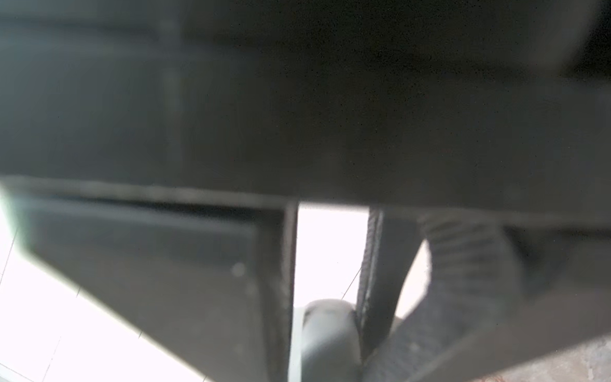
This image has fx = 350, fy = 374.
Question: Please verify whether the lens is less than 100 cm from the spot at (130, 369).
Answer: Yes.

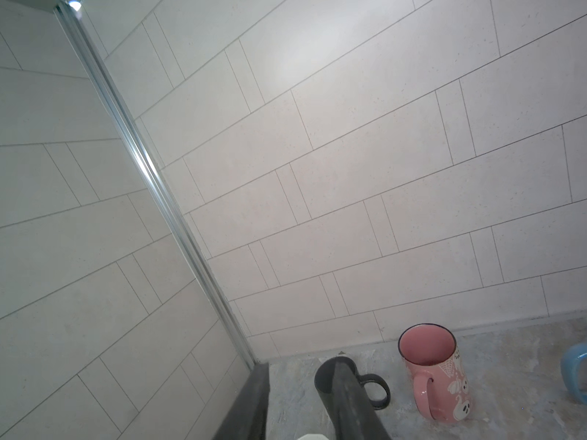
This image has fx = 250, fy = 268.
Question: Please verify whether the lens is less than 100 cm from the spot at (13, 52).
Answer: Yes.

